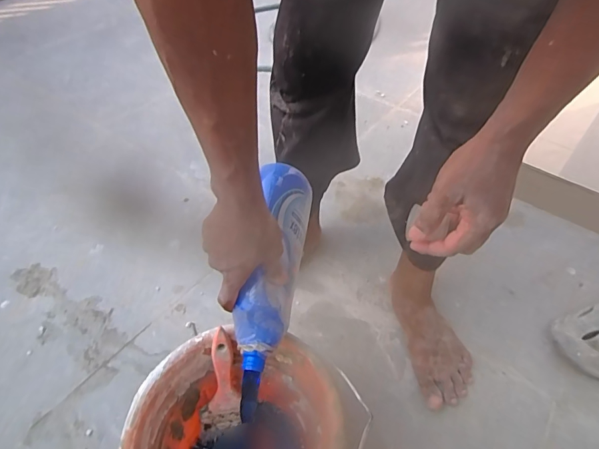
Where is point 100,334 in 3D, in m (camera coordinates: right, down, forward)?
(-0.337, 0.187, 0.680)

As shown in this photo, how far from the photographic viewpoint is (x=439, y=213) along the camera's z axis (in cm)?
36.5

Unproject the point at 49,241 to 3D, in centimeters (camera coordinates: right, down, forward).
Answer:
(-50.2, 3.4, 80.6)

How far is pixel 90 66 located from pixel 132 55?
13.9 centimetres

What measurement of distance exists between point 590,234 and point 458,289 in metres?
0.358

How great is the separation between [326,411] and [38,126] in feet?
3.544

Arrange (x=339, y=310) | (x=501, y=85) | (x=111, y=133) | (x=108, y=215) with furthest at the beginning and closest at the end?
(x=111, y=133)
(x=108, y=215)
(x=339, y=310)
(x=501, y=85)

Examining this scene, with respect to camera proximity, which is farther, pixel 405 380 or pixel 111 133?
pixel 111 133

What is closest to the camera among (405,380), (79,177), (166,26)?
(166,26)

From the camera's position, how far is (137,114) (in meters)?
1.113

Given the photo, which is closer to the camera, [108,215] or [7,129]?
[108,215]

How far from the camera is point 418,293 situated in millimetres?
643

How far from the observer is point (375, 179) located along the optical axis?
36.58 inches

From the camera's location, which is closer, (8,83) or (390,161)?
(390,161)

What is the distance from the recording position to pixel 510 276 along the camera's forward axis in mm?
749

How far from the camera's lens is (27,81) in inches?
48.53

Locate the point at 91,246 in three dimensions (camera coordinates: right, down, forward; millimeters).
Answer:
(-416, 44, 798)

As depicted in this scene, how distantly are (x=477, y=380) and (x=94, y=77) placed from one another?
133.6 centimetres

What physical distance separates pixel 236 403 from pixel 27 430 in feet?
1.032

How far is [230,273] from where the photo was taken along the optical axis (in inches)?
16.11

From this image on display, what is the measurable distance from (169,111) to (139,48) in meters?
0.440

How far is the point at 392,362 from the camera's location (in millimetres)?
643

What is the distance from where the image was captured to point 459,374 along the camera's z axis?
617 millimetres
